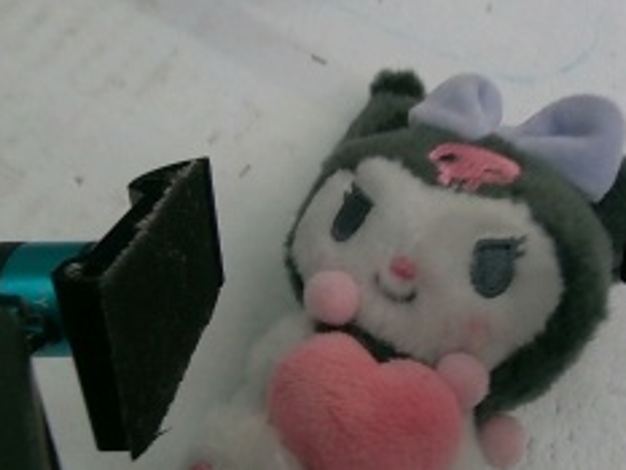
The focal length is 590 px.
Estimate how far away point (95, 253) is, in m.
0.073
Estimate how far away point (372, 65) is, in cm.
19.1
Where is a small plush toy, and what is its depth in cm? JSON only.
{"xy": [452, 245], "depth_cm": 10.4}
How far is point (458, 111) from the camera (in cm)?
13.2
